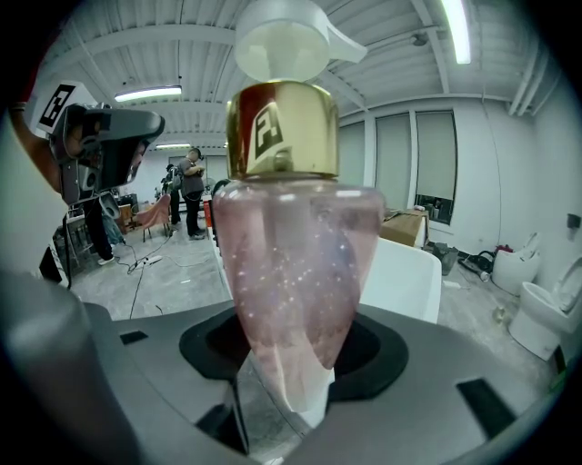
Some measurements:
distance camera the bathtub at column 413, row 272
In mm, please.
475 mm.

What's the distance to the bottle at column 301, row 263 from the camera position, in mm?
66 mm.

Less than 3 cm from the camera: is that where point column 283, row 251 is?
No.

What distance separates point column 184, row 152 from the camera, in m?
4.645 m.

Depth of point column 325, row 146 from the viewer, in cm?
7.0 cm.

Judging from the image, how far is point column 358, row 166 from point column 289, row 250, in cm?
392.8 cm.

